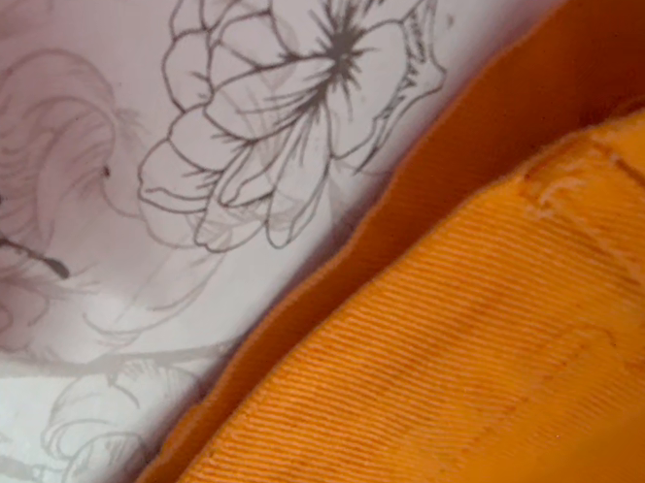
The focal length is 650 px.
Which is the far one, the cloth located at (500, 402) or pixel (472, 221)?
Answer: The cloth located at (500, 402).
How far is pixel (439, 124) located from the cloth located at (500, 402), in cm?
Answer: 5.4 centimetres.
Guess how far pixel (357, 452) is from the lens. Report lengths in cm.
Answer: 13.4 centimetres.
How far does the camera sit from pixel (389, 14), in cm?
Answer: 10.9 centimetres.
